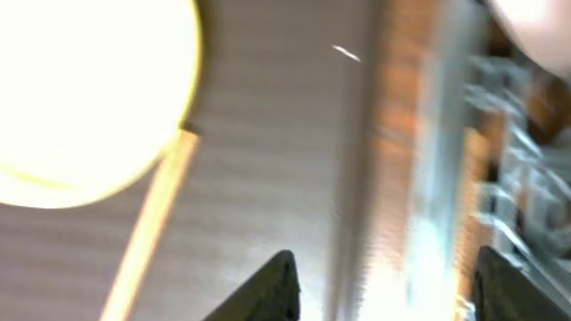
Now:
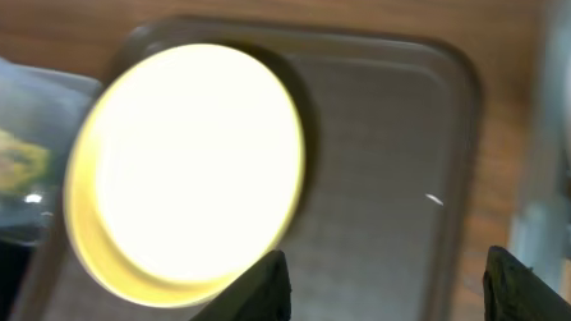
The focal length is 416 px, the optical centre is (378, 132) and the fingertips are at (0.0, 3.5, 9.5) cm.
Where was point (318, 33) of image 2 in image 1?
out of view
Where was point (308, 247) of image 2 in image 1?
[217, 120]
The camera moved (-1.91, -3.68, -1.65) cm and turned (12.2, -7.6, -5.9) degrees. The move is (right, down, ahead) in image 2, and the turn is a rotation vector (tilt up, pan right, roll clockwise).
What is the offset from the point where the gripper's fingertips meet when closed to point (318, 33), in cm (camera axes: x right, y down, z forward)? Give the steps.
Match in image 1: out of view, so can't triangulate
Estimated depth: about 30.9 cm
Right of the camera = (x - centre x) * depth / focal length = (318 - 378) * 30.9 / 416 = -4.5 cm
Down from the camera = (y - centre y) * depth / focal length = (33 - 132) * 30.9 / 416 = -7.4 cm
From the fingertips = (right, down, depth) - fingertips = (-4.5, -7.4, 30.9) - (0.0, 3.5, 9.5) = (-4.5, -10.9, 21.4) cm
Between the fingers? no
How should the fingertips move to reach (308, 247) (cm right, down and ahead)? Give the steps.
Match in image 1: (217, 120)
Lens distortion: small
Corrected for the turn = (217, 120) rotated by (-12.2, 7.6, 5.9) degrees = (274, 195)
Disparity in y = 195 - 247 = -52 px
Pixels from centre = 195 - 132 = 63 px
Depth = (focal length * move down - pixels from centre * move ahead) / disparity = (416 * (-3.68) - 63 * (-1.65)) / (-52) = (-1530.88 - (-103.95)) / (-52) = -1426.93 / (-52) = 27.4 cm
Right of the camera = (x - centre x) * depth / focal length = (308 - 378) * 27.4 / 416 = -4.6 cm
Down from the camera = (y - centre y) * depth / focal length = (247 - 132) * 27.4 / 416 = 7.6 cm
From the fingertips = (right, down, depth) - fingertips = (-4.6, 7.6, 27.4) - (0.0, 3.5, 9.5) = (-4.6, 4.1, 17.9) cm
Between the fingers? no
